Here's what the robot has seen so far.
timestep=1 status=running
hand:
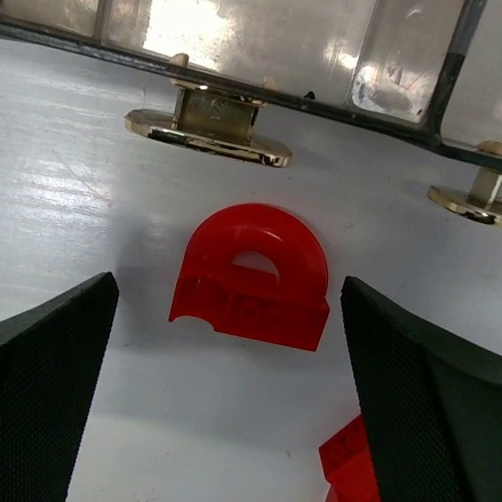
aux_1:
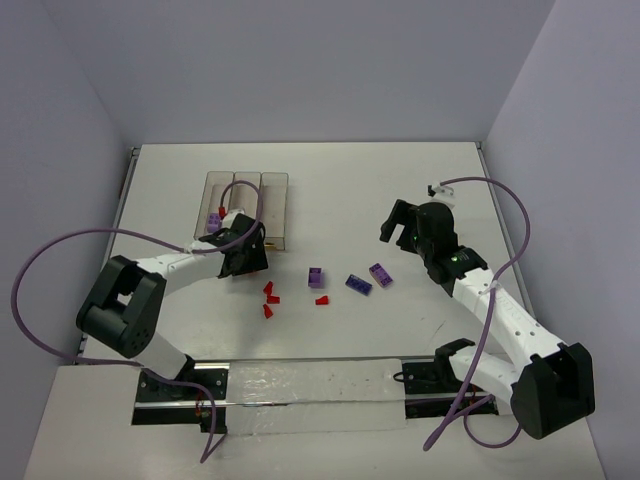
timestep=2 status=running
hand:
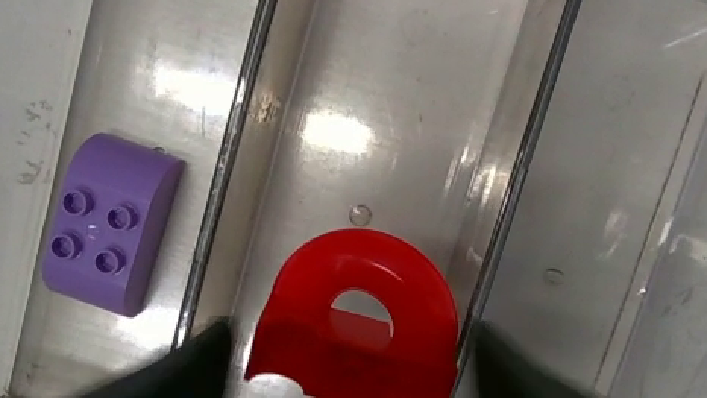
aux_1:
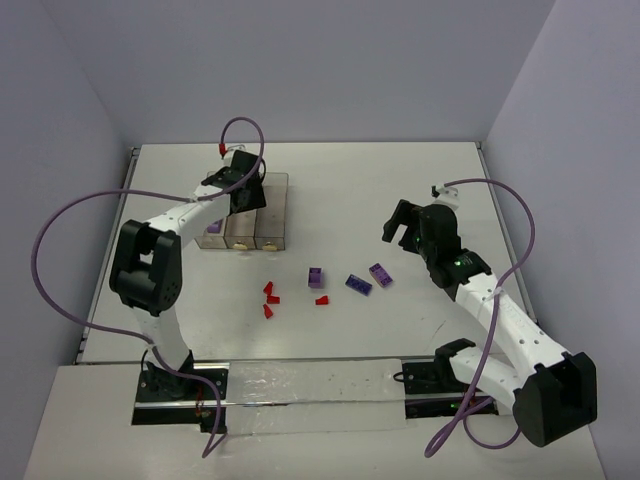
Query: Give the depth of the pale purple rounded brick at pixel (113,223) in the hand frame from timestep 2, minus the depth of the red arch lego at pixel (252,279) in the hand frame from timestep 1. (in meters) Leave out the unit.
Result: 0.056
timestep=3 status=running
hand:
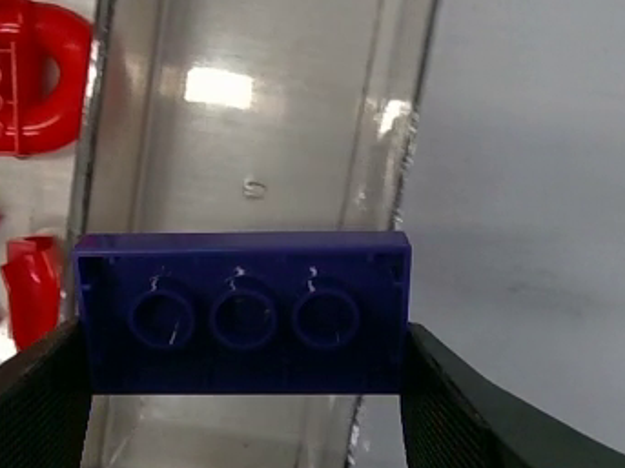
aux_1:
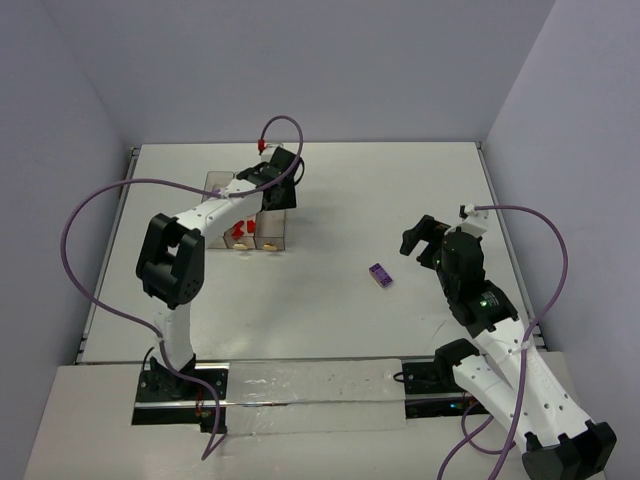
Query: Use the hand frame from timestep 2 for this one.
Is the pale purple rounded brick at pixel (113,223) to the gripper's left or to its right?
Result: left
